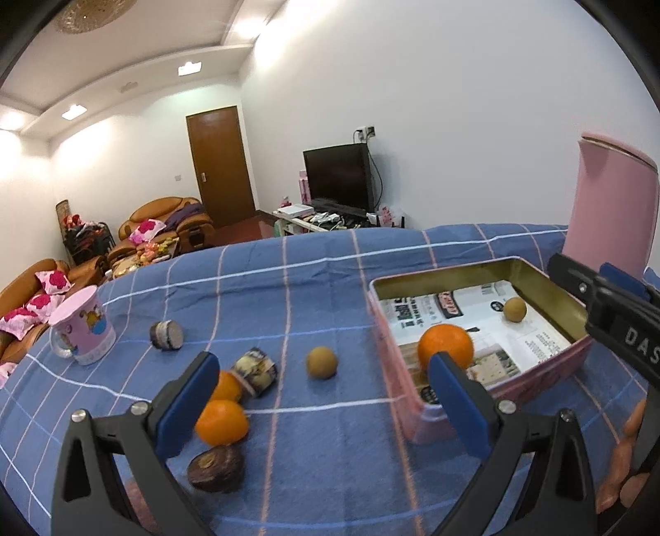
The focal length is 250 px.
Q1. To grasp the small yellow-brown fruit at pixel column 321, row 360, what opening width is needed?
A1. 2.6 centimetres

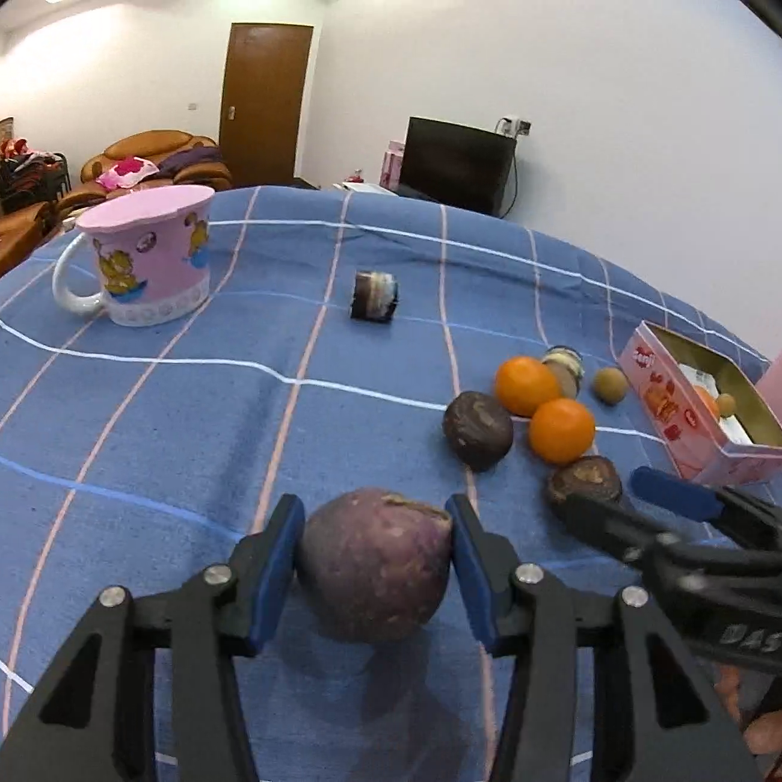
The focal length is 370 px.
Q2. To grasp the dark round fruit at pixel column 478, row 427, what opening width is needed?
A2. 3.6 centimetres

